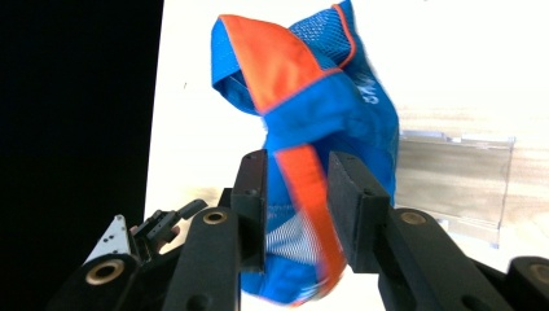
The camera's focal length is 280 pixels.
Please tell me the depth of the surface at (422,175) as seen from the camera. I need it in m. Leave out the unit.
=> 0.251
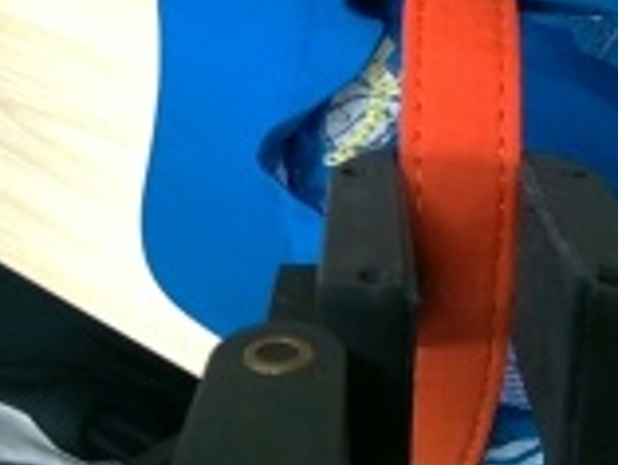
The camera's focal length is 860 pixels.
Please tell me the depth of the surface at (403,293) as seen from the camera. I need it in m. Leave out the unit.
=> 0.076
